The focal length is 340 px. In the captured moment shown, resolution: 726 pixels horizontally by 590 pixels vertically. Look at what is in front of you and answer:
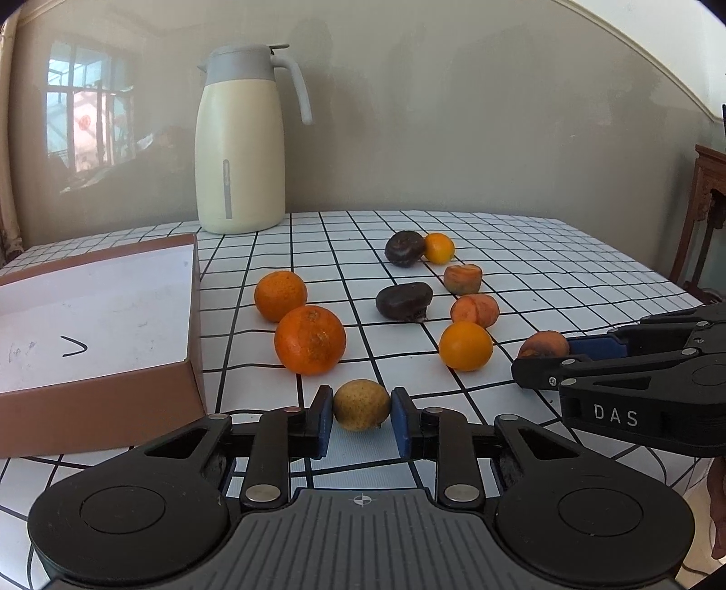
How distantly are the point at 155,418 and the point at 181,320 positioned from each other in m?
0.122

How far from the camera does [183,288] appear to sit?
0.945ft

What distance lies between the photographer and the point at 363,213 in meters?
0.549

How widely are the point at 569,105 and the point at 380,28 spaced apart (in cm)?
45.2

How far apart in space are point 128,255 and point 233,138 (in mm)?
209

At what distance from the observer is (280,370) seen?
0.668 feet

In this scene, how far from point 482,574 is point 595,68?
3.123 feet

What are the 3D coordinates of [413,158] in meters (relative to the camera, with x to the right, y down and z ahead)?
(0.093, -0.283, 0.570)

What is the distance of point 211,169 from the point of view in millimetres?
392

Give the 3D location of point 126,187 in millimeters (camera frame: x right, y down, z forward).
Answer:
(-434, -233, 483)

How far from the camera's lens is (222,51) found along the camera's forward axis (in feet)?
1.057

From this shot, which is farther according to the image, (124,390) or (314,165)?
(314,165)

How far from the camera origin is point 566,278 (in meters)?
0.356

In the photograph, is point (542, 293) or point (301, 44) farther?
point (301, 44)

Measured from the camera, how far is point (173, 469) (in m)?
0.062

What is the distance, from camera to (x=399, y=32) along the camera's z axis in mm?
446

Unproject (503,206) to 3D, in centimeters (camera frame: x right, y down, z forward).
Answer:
(29.9, -22.5, 64.8)

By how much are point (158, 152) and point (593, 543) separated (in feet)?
2.207

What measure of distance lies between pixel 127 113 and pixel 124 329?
476 mm

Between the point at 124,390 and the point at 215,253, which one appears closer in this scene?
the point at 124,390

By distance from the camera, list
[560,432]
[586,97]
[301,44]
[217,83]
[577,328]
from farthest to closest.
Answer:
[586,97] → [301,44] → [217,83] → [577,328] → [560,432]

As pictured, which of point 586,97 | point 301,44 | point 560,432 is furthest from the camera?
point 586,97

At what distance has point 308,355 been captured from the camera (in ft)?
0.610
